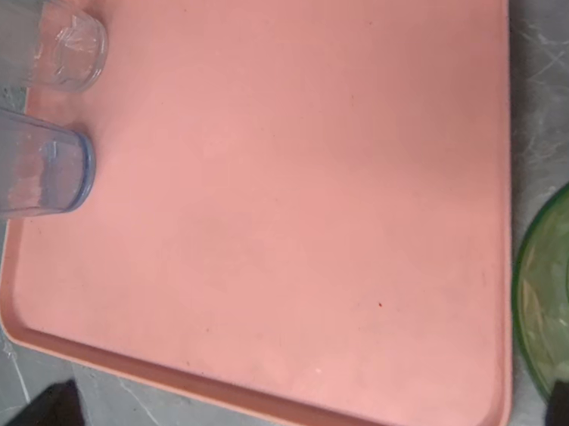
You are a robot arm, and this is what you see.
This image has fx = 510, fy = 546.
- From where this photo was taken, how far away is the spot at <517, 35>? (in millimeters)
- 240 mm
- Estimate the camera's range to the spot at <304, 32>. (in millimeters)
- 301 mm
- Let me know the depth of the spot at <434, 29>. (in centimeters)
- 26 cm
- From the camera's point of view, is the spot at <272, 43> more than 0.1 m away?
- yes
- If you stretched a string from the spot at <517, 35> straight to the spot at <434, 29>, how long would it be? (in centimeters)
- 4 cm
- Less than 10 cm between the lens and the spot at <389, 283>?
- no
